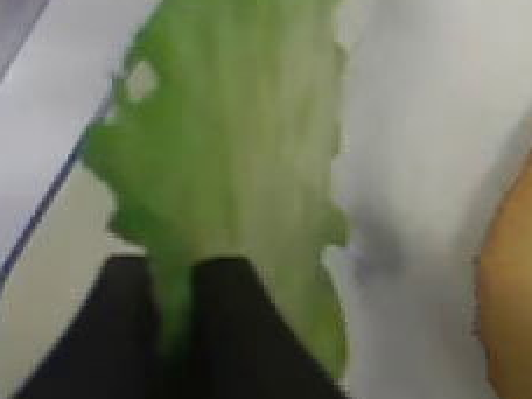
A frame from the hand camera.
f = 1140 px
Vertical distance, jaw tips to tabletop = 0.106 m
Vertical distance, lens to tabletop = 0.208 m
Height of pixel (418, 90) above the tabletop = 0.000 m
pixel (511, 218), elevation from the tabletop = 0.017 m
